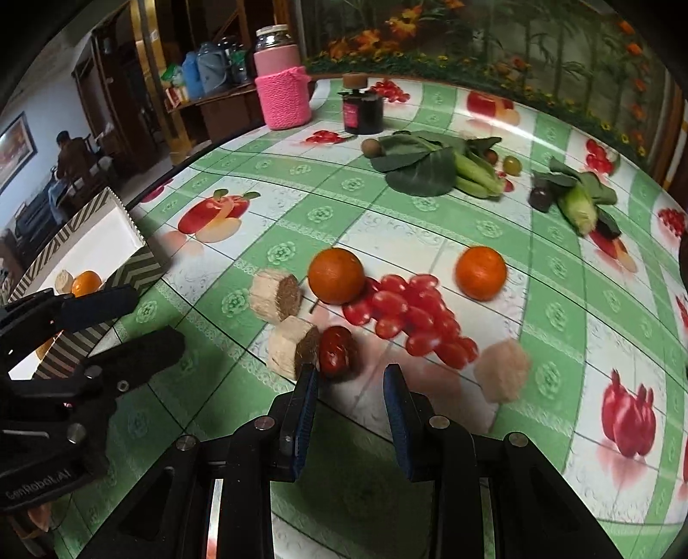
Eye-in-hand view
Which of these two is further from the camera: the spot at pixel <203, 328>, the spot at pixel <161, 213>?
Options: the spot at pixel <203, 328> | the spot at pixel <161, 213>
the spot at pixel <161, 213>
Looking at this photo, what's the depth of the spot at pixel <487, 390>?
Options: 114 millimeters | 250 millimeters | 52 millimeters | 546 millimeters
114 millimeters
Range to the spot at pixel <367, 529>?
Options: 26 millimeters | 87 millimeters | 48 millimeters | 160 millimeters
87 millimeters
What's the distance between the spot at pixel <487, 390> and the spot at pixel <161, 213>?
Options: 186 millimeters | 349 millimeters | 658 millimeters | 99 millimeters
349 millimeters
